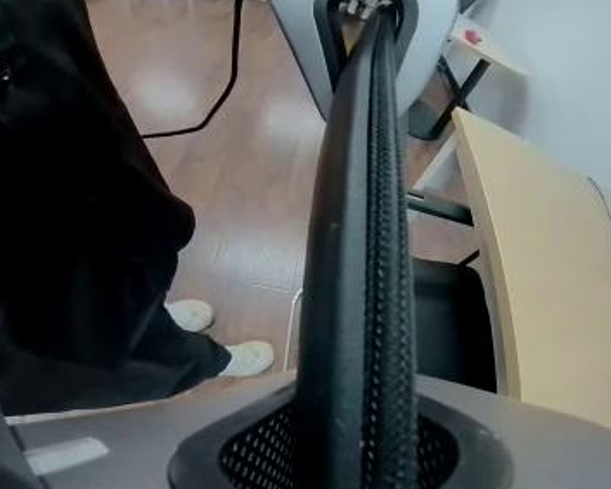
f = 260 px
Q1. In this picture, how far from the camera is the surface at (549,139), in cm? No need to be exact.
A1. 108

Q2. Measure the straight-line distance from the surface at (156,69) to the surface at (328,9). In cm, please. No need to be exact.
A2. 209

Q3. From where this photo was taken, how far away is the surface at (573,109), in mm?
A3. 891

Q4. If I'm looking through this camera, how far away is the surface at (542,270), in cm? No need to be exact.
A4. 34

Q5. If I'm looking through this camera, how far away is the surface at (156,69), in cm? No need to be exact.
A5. 153

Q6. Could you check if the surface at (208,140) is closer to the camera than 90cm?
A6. no

